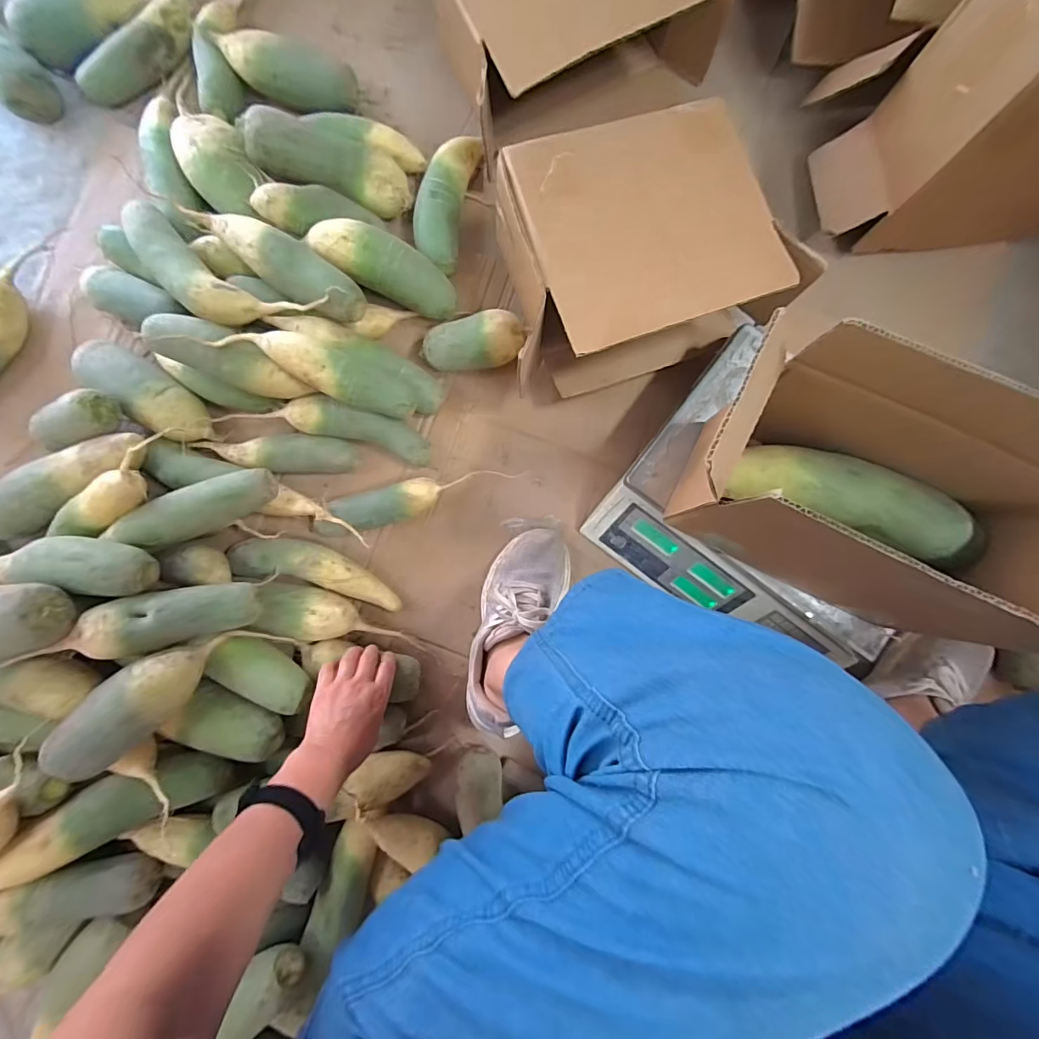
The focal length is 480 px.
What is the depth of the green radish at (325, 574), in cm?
59.9
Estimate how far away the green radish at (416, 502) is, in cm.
61.2
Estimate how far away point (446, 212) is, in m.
0.604
